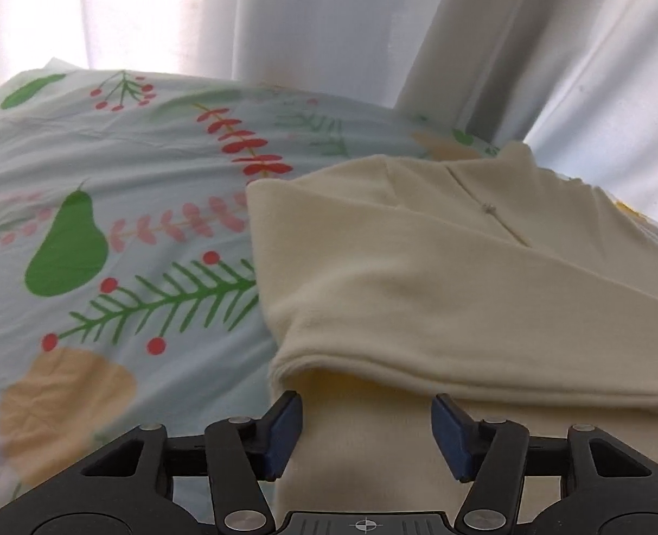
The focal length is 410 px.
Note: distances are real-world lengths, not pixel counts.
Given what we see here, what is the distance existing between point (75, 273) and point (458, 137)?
0.335m

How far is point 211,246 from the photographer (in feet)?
0.751

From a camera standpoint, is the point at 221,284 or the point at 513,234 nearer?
the point at 221,284

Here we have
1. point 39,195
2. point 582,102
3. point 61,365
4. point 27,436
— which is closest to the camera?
point 27,436

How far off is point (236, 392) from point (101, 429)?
67 millimetres

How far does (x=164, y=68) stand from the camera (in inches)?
15.38

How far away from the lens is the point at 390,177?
0.913ft

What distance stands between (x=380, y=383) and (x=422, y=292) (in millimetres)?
54

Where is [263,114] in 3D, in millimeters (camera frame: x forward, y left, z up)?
(319, 56, 127)

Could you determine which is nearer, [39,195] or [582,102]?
[39,195]

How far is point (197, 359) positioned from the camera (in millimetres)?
182

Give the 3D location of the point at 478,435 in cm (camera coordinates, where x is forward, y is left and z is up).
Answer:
(9.3, -3.8, -4.3)

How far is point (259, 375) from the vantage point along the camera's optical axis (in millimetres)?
182

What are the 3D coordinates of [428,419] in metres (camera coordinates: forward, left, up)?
(0.170, -0.044, -0.068)

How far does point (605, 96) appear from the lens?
32.1 centimetres

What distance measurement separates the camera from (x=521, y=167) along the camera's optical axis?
30.9 cm

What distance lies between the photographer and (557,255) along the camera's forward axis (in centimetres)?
26.4

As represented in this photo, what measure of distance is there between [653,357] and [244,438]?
0.271 m

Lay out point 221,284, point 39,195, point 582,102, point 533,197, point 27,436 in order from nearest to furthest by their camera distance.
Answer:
point 27,436 → point 221,284 → point 39,195 → point 533,197 → point 582,102

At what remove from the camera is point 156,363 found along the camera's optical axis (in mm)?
177

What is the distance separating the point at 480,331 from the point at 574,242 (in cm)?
15.2

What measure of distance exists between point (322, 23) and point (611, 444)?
0.372 metres
